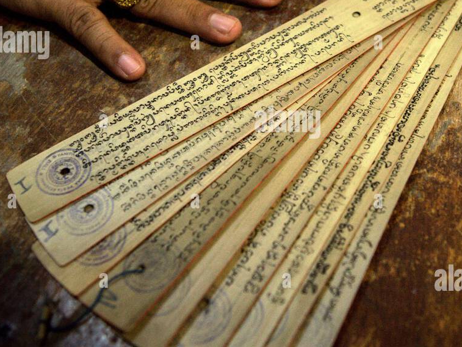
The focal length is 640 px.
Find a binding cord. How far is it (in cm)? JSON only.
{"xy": [86, 310], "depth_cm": 34.6}
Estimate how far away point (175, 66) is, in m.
0.436
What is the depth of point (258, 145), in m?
0.389
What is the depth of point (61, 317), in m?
0.344
